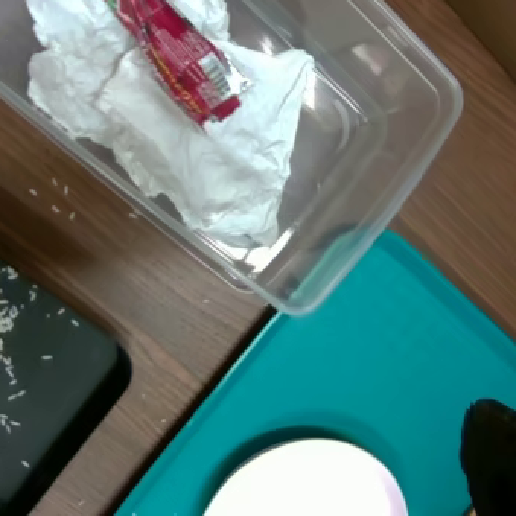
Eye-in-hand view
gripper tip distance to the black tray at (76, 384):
31.2 cm
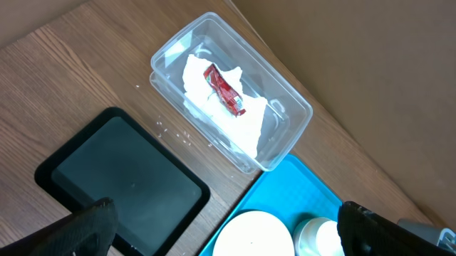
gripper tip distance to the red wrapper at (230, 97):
44.9 cm
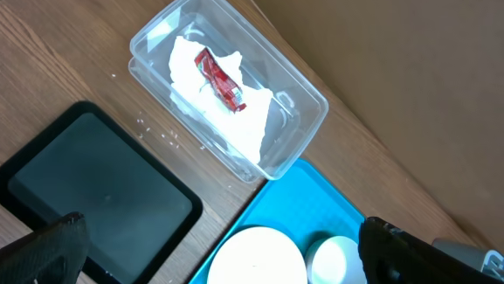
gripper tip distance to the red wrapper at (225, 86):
44.8 cm
